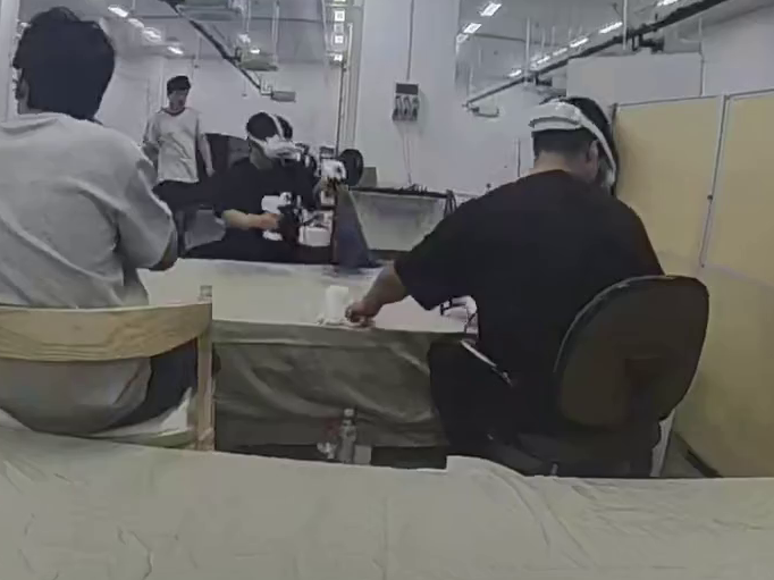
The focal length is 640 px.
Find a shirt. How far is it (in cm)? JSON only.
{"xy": [544, 241], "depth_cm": 138.7}
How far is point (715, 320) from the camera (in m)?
2.073
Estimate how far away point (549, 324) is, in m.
1.389
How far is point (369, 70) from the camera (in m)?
6.281
